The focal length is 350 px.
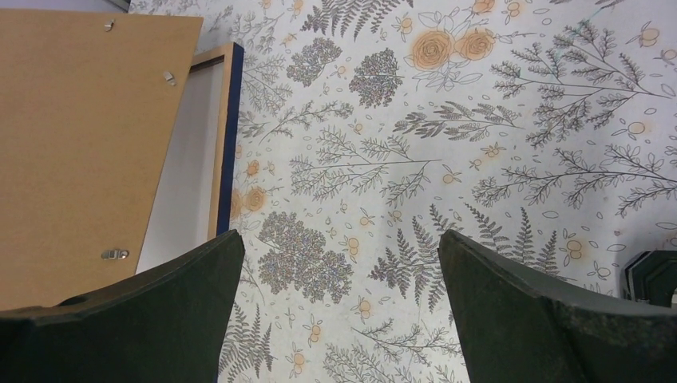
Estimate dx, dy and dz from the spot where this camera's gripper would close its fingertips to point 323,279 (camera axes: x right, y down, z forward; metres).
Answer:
(-0.017, 0.067, 0.199)

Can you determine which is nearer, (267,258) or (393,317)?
(393,317)

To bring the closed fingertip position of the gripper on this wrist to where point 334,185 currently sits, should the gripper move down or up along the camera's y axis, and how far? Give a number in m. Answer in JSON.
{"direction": "up", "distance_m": 0.029}

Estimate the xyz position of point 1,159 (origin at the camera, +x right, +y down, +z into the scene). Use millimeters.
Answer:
(-337, -35, 338)

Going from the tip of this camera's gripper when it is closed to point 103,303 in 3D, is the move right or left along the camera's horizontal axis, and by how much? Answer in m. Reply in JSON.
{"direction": "left", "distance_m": 0.049}

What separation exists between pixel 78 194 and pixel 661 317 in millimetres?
410

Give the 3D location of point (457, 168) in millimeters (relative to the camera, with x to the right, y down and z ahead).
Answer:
(100, -23, 299)

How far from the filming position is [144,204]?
328mm

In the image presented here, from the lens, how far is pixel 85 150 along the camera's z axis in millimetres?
342

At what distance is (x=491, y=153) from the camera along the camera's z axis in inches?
11.32

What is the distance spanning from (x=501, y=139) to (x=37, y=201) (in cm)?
42.8

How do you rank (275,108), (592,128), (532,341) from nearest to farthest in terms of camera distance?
(532,341)
(592,128)
(275,108)

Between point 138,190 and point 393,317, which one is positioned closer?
point 393,317

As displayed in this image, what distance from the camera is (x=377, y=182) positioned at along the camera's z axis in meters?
0.335

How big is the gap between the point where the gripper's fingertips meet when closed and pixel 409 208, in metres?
0.177

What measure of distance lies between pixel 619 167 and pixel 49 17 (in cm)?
59.5

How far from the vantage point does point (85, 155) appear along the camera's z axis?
13.42 inches

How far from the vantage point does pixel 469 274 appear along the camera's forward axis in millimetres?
114

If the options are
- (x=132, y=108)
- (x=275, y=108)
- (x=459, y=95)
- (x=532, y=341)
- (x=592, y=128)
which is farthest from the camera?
(x=275, y=108)

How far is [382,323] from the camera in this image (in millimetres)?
312

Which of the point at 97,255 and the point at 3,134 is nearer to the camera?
the point at 97,255

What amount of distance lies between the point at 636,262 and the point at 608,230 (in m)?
0.051

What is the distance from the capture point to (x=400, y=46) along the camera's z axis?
0.344 metres

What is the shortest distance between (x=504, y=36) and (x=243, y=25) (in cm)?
33.6

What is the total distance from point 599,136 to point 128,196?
1.327 ft

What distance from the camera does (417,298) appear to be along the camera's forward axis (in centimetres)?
30.0

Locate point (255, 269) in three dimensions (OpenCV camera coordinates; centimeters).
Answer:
(-9.8, 8.4, 39.4)
